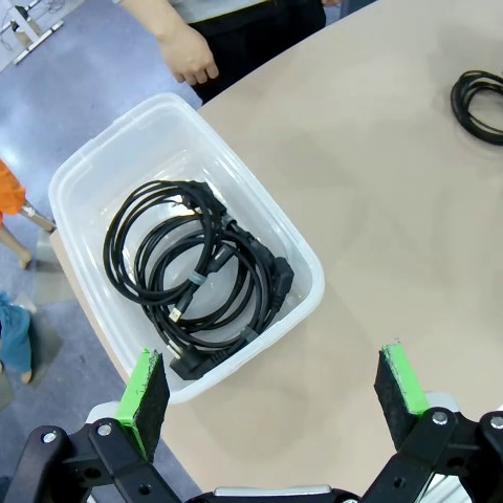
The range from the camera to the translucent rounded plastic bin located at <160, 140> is 48.9 centimeters.
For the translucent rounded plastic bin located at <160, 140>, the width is 21.2 centimeters.
